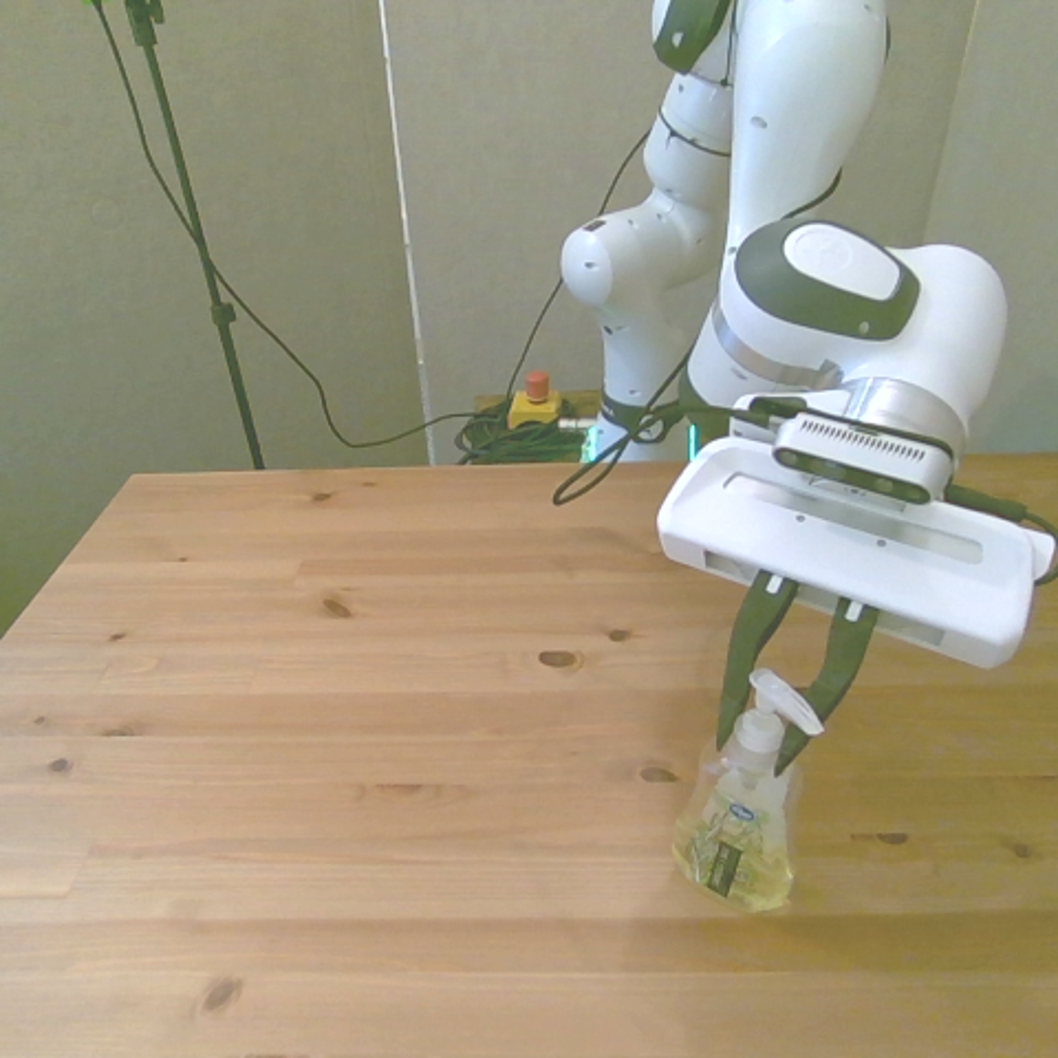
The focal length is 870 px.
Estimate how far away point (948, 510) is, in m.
0.467
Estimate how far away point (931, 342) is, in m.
0.501
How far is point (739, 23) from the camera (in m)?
0.593
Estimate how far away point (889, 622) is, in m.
0.472
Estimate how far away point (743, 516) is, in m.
0.497
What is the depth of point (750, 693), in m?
0.458
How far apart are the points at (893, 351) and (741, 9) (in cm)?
27.6
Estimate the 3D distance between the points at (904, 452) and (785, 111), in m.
0.301
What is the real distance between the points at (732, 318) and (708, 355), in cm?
4.6
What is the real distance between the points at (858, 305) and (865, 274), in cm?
2.1
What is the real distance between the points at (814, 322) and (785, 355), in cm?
2.9
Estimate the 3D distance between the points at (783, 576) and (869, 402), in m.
0.110
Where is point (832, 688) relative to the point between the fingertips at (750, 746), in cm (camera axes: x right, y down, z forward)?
4.3, -2.9, 0.3
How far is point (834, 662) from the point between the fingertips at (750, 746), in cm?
6.1
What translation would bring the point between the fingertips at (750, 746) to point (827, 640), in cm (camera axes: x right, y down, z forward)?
4.3, -5.3, 0.8
